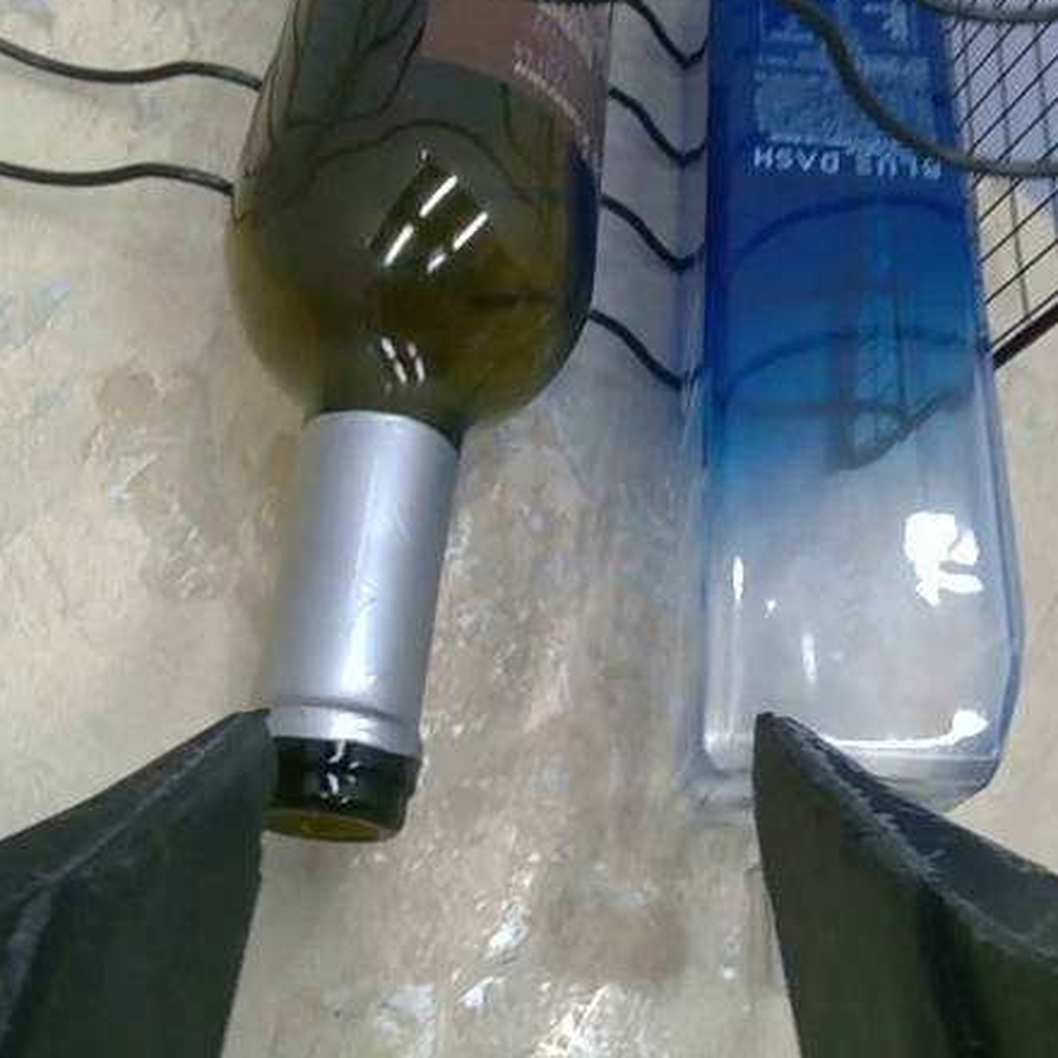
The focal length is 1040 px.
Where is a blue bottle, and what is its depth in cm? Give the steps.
Location: (859, 626)
Edge pixels: (691, 401), (996, 403)
Apparent size = sqrt((996 - 691)^2 + (403 - 401)^2) = 305 px
True size ≈ 6.1 cm
Distance = focal length * true size / apparent size = 1040 * 6.1 / 305 = 20.8 cm
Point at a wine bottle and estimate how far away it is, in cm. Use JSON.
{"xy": [412, 229], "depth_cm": 18.0}
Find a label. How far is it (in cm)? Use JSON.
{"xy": [525, 42], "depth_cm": 19.9}
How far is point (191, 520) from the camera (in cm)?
22.8
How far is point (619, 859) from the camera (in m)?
0.237
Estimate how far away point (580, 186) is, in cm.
20.2
